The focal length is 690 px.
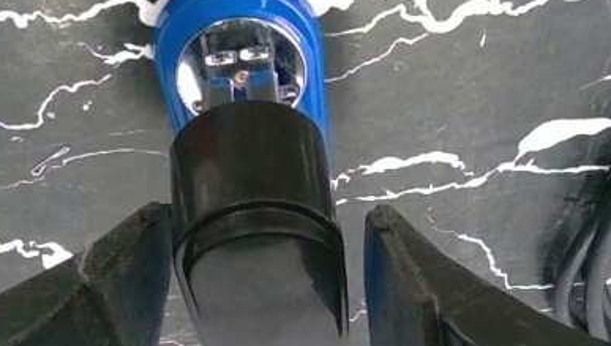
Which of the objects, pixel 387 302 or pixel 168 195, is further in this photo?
pixel 168 195

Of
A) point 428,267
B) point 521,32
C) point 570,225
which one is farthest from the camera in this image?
point 570,225

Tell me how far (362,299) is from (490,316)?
13.6 cm

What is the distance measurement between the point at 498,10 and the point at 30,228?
130 millimetres

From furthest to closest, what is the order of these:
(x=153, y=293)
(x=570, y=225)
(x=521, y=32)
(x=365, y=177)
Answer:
(x=570, y=225), (x=365, y=177), (x=521, y=32), (x=153, y=293)

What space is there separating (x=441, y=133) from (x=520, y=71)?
0.025 m

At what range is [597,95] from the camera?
0.178 metres

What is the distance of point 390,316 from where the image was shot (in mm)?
107

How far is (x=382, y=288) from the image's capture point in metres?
0.114

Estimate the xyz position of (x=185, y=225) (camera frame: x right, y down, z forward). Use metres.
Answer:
(-0.021, 0.009, 0.118)

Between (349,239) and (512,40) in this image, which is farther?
(349,239)

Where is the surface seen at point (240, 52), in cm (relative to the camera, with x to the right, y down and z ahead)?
(-1.3, -2.5, 13.9)

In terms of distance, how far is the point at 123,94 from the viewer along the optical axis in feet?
0.519

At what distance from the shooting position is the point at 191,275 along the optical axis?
0.387 ft

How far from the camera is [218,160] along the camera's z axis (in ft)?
0.396

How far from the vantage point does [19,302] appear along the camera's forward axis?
0.092 m

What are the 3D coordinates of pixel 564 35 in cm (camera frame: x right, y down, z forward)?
(6.3, -3.3, 16.5)

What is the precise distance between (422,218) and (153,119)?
0.266 feet

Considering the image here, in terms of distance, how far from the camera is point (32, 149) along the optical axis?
164 millimetres

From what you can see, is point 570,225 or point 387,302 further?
point 570,225

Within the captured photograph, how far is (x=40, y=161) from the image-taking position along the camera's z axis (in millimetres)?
167

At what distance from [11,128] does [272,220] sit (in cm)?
8.0
